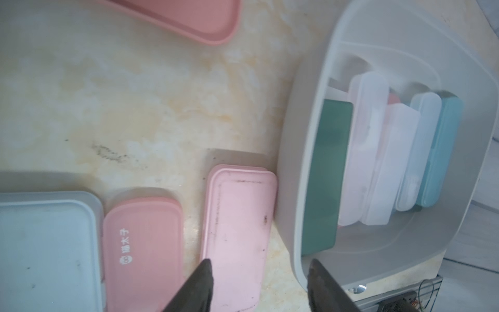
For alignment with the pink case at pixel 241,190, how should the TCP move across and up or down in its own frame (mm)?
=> You'd move 15 mm left and 35 mm down.
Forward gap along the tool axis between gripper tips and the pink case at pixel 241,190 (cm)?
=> Looks like 11.4 cm.
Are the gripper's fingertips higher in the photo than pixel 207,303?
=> Yes.
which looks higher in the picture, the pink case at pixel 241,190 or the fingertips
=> The pink case at pixel 241,190 is higher in the picture.
